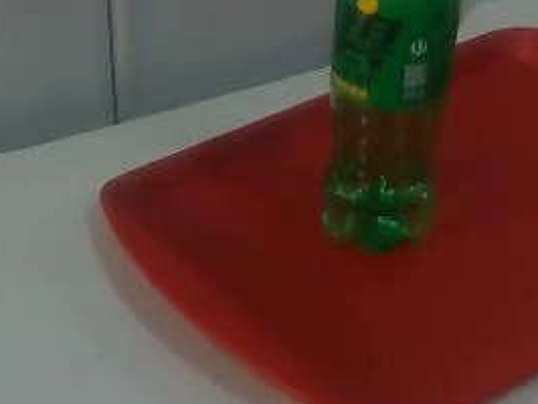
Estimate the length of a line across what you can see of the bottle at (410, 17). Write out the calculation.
True size ≈ 5.8 cm
Edges: (337, 8), (457, 23)
Size in pixels = √((457 - 337)² + (23 - 8)²) = 121 px
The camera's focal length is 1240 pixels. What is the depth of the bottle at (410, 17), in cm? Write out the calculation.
Distance from the camera = focal length · true size / size in pixels = 1240 · 5.8 / 121 = 59.4 cm
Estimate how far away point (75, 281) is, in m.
0.68
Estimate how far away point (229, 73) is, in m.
0.87
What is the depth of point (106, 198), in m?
0.70
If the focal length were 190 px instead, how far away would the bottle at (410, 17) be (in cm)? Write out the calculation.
Distance from the camera = focal length · true size / size in pixels = 190 · 5.8 / 121 = 9.1 cm
